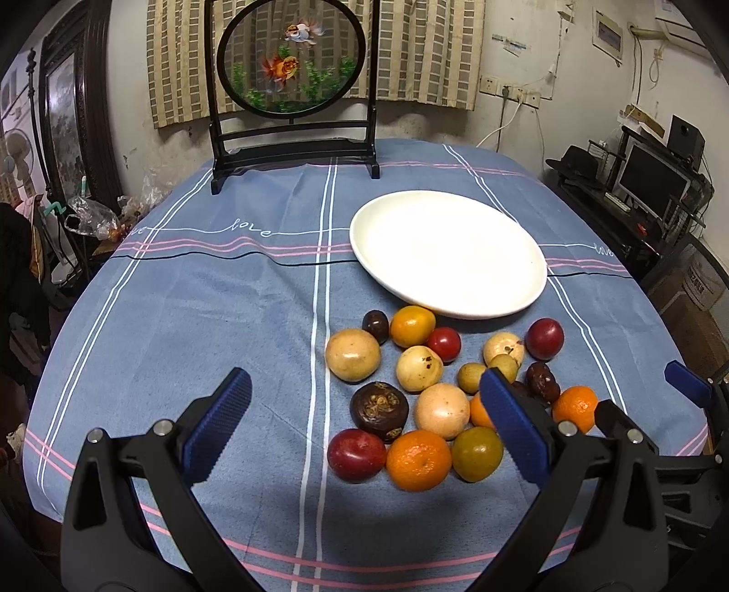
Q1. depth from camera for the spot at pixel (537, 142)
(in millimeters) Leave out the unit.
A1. 1074

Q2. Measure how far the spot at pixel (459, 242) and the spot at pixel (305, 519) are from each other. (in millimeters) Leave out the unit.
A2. 365

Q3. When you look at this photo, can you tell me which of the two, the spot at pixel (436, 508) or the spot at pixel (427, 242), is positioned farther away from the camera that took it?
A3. spot at pixel (427, 242)

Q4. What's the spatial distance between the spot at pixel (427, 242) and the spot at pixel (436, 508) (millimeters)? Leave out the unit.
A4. 311

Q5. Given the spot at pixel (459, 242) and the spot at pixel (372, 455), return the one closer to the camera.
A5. spot at pixel (372, 455)

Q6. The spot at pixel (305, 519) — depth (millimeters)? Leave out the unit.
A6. 136

